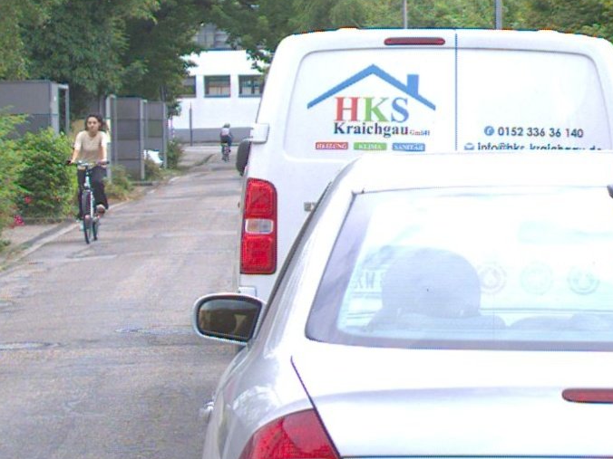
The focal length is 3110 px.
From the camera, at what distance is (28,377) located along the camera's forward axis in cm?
1882

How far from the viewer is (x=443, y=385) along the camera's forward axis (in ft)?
18.6

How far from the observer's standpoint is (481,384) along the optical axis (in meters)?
5.51

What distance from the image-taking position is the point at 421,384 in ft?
18.7

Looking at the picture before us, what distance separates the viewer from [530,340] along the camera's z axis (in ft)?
18.3
